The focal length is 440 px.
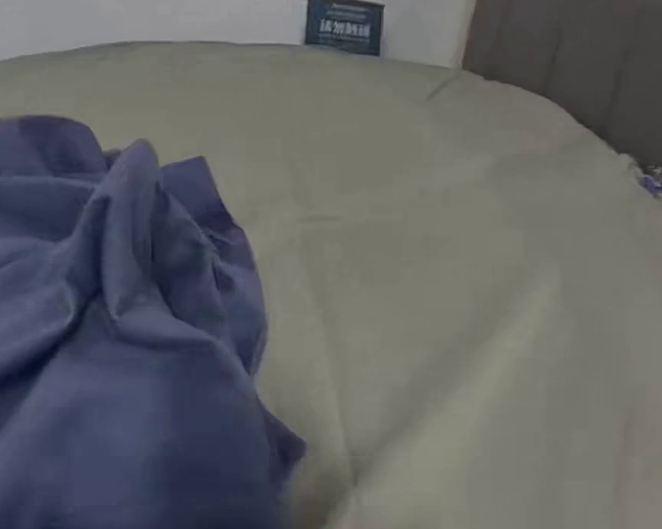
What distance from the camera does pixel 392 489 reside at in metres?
0.15

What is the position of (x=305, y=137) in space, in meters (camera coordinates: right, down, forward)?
(-0.018, -0.111, 0.375)

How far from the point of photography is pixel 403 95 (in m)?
0.56

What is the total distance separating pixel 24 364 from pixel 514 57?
93.0 centimetres

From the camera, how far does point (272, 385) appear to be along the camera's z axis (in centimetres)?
16.8

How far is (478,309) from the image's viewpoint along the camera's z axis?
0.23 metres

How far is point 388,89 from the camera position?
57.5cm

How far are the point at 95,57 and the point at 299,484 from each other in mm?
814

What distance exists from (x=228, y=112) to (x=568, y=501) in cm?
40.4

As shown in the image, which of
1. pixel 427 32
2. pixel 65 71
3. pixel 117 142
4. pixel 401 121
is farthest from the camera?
pixel 427 32

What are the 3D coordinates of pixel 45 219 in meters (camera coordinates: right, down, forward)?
(-0.114, -0.024, 0.153)

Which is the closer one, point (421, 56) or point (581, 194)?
point (581, 194)

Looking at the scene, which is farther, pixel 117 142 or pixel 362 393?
pixel 117 142

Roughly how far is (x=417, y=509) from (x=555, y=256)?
0.22 meters

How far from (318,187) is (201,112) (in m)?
0.18

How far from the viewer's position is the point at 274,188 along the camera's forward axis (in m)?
0.29

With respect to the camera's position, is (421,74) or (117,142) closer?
(117,142)

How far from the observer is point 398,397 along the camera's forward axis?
0.585 ft

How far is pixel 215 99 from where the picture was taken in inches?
17.58

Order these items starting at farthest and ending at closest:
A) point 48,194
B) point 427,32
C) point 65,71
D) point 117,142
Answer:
point 427,32
point 65,71
point 117,142
point 48,194

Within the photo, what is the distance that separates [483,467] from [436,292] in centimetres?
9.9

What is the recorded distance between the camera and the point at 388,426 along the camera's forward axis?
0.545 ft

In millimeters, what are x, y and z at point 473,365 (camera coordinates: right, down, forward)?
(70, 45, 202)
